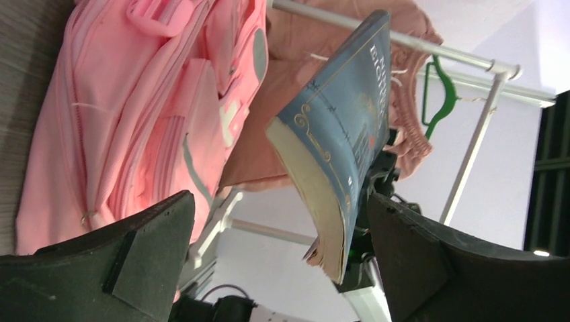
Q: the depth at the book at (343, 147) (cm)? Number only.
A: 18.2
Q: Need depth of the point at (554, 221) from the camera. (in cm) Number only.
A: 208.7
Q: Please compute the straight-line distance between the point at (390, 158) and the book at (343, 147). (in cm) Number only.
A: 18.2
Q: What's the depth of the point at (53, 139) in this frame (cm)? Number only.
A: 17.3
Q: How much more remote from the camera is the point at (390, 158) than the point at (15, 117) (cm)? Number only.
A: 17.6
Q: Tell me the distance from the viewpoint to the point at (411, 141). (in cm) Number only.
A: 58.2
